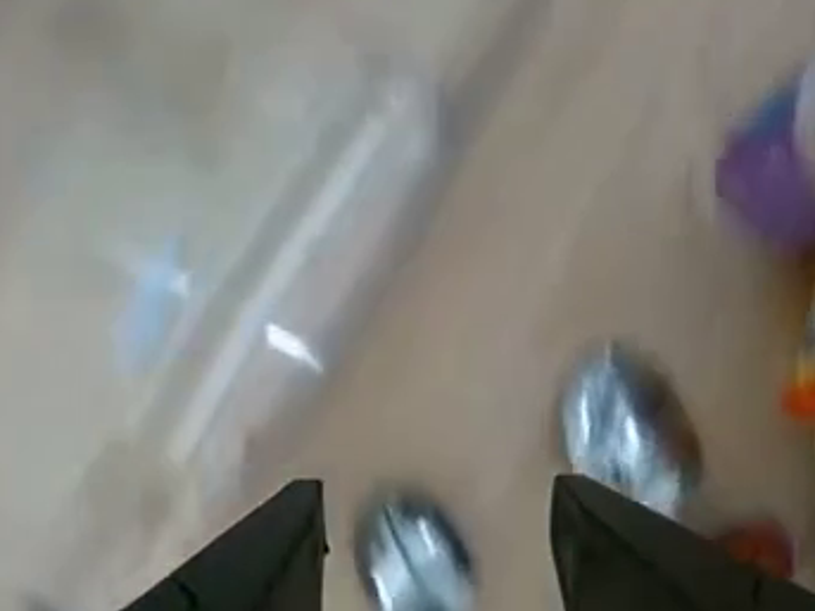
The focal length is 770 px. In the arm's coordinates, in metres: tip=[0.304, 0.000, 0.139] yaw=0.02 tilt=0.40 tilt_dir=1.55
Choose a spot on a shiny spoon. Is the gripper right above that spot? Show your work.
Shiny spoon: at (419, 571)
Where the gripper would land: (386, 445)
Error right in the image ≈ 0.010 m
Error up in the image ≈ -0.041 m
Image right, in the arm's axes = (cos(yaw), sin(yaw)) = (cos(0.02), sin(0.02)) = (1.000, 0.020)
Image up, in the arm's axes = (-sin(yaw), cos(yaw)) = (-0.020, 1.000)
Move = error right * image right + error up * image up = 0.010 * (1.000, 0.020) + (-0.041) * (-0.020, 1.000) = (0.011, -0.041) m
Goal = tip + move = (0.304, 0.000) + (0.011, -0.041) = (0.315, -0.041) m
Distance to move = sqrt(0.011^2 + (-0.041)^2) = 0.042 m
Lined up (within 0.02 m)? 0.042 >= 0.02, so no
